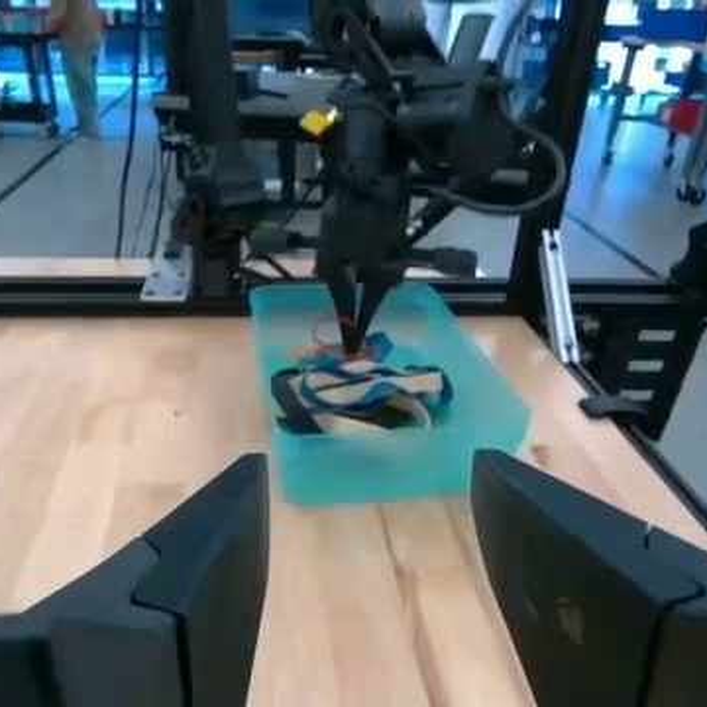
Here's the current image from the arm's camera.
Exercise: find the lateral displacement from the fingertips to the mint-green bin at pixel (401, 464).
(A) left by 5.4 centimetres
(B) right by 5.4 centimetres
B
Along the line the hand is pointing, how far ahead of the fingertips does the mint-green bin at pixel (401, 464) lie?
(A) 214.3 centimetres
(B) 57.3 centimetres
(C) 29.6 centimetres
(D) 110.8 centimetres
C
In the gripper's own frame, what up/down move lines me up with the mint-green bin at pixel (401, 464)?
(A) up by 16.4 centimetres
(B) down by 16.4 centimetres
B
